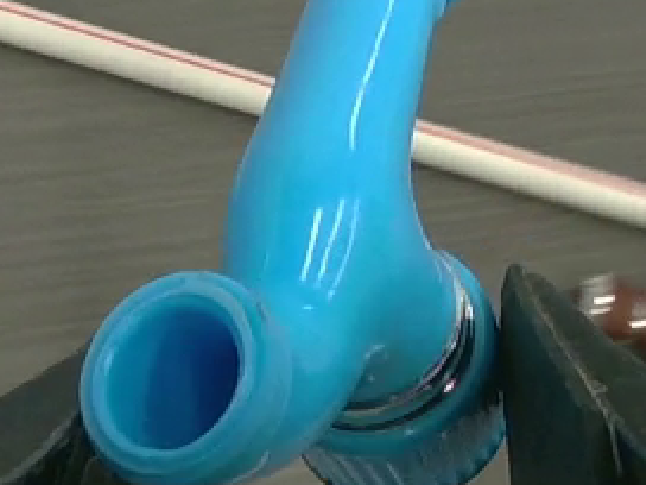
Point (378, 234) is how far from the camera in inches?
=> 4.4
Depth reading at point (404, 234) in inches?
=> 4.6
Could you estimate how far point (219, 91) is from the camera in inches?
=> 22.6
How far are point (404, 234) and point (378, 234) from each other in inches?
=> 0.2
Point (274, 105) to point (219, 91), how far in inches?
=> 18.1
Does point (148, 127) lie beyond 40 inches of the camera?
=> No
